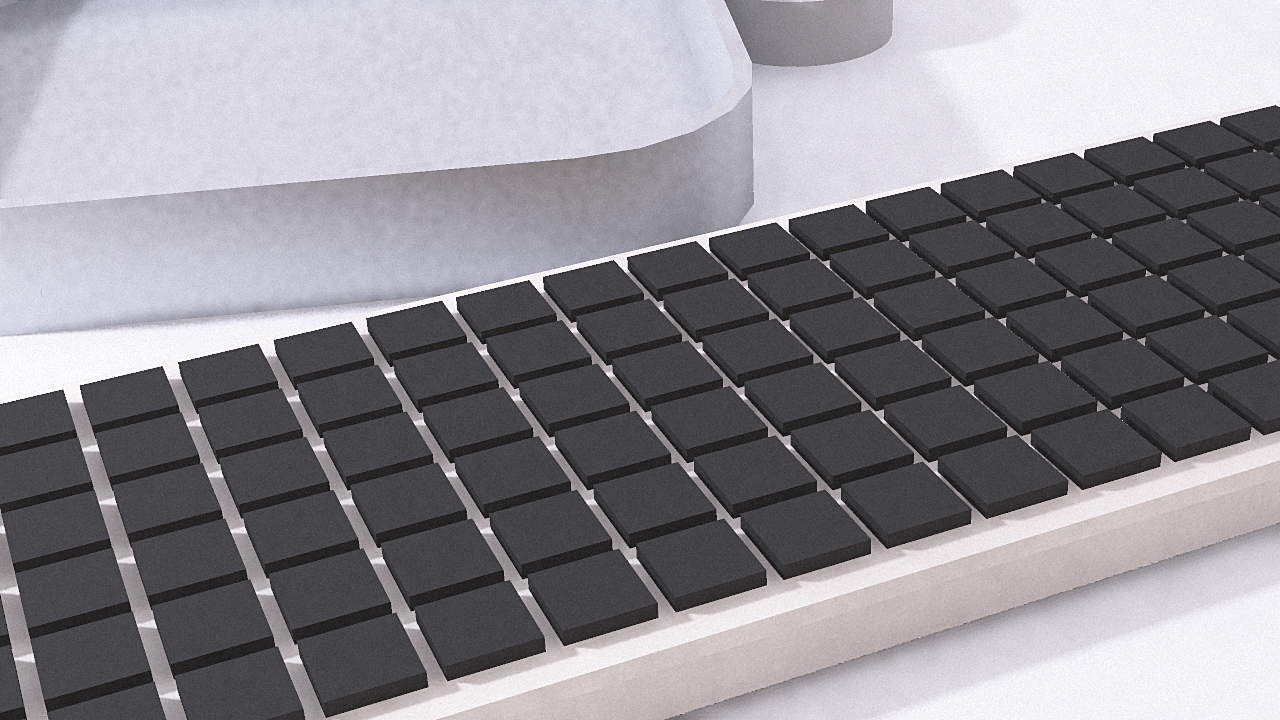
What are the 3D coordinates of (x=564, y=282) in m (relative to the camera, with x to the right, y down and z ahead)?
(-0.016, -0.016, 0.390)

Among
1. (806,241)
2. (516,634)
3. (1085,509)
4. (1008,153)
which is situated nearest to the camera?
(516,634)

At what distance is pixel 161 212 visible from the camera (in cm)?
40.6

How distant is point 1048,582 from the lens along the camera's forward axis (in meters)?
0.317

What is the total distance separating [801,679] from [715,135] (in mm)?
159

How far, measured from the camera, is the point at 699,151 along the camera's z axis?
0.424m

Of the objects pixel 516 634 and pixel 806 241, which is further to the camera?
pixel 806 241

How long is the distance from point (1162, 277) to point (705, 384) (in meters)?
0.103

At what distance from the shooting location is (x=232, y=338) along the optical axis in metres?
0.411

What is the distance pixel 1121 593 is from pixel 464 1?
12.95 inches

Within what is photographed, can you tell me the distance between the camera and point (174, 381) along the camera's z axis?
1.210 ft

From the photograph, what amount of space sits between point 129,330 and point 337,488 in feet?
0.345

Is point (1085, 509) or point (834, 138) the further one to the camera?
point (834, 138)

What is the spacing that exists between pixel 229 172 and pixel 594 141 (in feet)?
0.305

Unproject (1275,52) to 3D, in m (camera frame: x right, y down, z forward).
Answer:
(0.176, -0.085, 0.525)

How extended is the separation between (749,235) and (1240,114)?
13.0 cm

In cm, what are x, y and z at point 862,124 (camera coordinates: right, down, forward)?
(5.8, -6.2, 49.5)

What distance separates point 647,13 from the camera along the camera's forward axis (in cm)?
56.4

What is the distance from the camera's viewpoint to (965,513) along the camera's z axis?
31.5cm

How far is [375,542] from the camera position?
0.319m

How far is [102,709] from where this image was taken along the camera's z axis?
11.06 inches

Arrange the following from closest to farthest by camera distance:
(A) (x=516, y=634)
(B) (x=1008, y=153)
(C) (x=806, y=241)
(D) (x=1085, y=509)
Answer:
1. (A) (x=516, y=634)
2. (D) (x=1085, y=509)
3. (C) (x=806, y=241)
4. (B) (x=1008, y=153)
